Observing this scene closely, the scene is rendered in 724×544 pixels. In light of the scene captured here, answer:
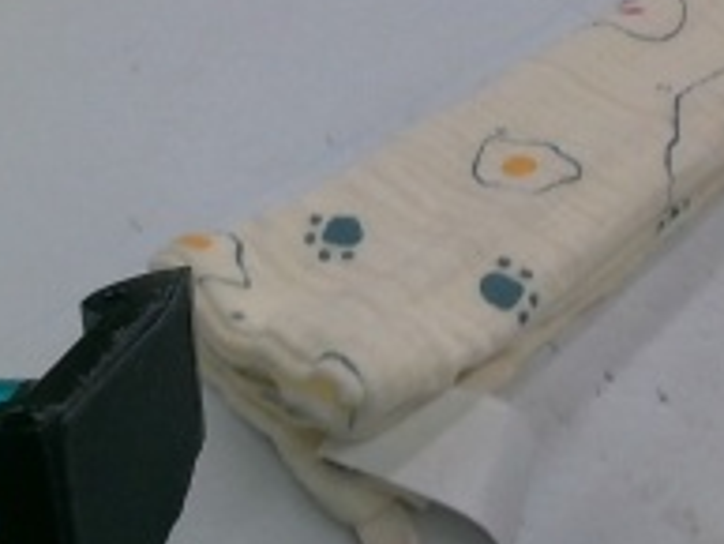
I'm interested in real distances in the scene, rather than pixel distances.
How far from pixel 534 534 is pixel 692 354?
0.229 feet

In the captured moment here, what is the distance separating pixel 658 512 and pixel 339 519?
2.85 inches

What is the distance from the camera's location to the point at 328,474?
0.175m

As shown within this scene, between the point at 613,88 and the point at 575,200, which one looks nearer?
the point at 575,200

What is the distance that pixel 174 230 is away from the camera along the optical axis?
228 millimetres

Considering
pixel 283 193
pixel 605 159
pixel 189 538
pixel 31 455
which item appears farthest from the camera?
pixel 283 193

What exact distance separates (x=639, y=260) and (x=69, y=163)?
16.7cm

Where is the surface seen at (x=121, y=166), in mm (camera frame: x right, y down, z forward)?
(-70, -31, 244)

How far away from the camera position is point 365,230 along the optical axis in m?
0.203

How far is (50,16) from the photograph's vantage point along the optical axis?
0.291 m

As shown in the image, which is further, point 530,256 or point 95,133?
point 95,133

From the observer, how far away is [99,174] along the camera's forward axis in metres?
0.241

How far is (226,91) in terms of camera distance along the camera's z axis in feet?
0.884

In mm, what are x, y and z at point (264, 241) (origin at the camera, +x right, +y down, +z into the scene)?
(-24, -7, 200)

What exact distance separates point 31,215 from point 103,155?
0.097ft

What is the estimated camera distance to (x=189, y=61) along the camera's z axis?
27.9 cm

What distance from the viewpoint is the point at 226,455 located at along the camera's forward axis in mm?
184

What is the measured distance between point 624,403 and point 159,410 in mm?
142

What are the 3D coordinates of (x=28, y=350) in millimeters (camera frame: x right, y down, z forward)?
(-80, 19, 200)

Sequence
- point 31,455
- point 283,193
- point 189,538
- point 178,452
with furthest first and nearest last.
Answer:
point 283,193
point 189,538
point 178,452
point 31,455

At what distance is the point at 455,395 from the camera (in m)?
0.183

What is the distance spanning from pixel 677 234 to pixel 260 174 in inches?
4.94

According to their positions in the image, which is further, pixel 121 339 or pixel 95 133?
pixel 95 133
